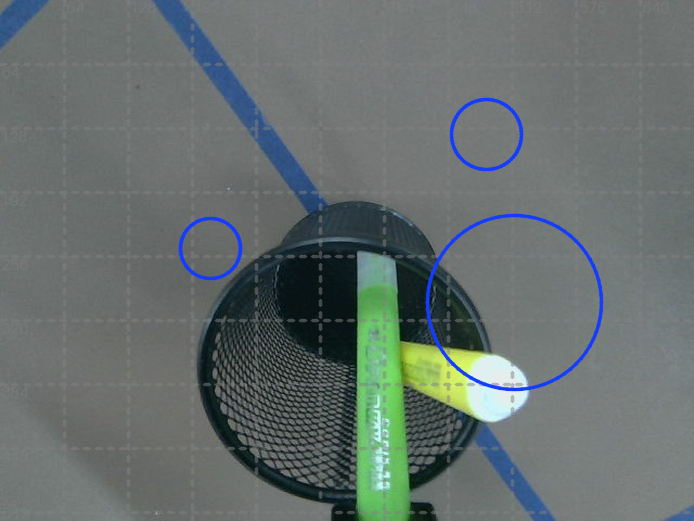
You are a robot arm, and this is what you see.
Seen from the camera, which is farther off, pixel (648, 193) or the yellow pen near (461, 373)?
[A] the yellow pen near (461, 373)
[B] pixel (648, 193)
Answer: [B]
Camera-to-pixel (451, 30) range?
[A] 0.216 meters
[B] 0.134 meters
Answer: [A]
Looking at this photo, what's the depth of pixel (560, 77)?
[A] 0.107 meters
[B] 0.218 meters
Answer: [B]
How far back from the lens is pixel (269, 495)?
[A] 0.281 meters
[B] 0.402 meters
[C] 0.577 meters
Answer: [A]
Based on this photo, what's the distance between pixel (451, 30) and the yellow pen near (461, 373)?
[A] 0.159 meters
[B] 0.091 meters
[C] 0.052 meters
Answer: [A]
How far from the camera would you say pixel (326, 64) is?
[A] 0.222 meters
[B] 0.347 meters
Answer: [A]
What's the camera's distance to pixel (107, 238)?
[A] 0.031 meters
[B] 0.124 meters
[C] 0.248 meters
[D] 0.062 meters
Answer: [C]
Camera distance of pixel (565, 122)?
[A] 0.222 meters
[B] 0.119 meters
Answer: [A]
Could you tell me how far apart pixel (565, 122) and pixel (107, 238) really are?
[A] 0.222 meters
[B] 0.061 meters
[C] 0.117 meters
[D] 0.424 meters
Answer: [A]
